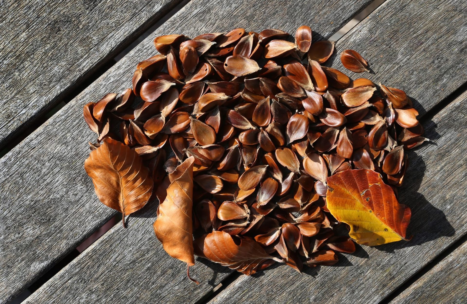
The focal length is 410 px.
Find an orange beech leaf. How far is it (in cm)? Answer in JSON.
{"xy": [178, 215], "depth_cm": 18.4}
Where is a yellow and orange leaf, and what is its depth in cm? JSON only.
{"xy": [367, 207], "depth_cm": 18.4}
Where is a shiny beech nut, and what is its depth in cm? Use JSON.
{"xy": [240, 65], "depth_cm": 18.6}
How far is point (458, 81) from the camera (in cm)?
19.2
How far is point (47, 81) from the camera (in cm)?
19.8
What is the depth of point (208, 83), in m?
0.186
